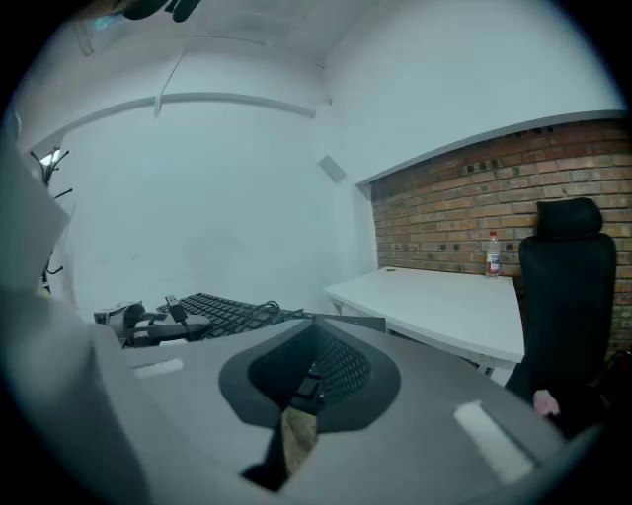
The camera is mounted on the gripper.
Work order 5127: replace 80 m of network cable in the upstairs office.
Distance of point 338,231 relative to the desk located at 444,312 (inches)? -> About 38.9 in
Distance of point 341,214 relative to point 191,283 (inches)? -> About 49.4 in
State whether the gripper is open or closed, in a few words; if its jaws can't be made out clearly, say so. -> Can't tell clearly
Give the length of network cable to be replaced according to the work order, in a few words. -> 80 m
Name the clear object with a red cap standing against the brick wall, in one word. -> Bottle
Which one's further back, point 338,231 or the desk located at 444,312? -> Point 338,231
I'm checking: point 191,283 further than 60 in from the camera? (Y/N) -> N
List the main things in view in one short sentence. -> A white table, a black office chair, a plastic bottle, a brick wall panel, white walls and some black cables and equipment are in view.
